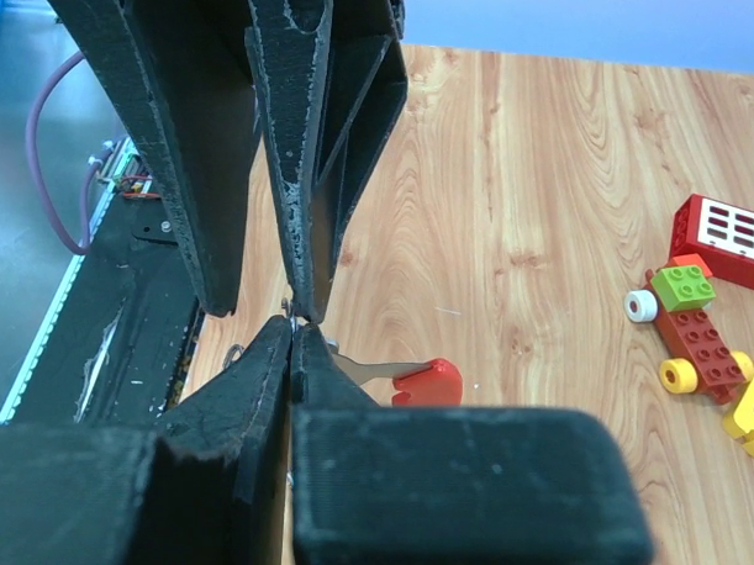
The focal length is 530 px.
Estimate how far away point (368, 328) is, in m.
0.462
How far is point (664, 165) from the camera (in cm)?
56.3
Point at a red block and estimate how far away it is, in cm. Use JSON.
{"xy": [750, 246], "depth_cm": 46.5}
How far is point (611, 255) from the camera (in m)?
0.500
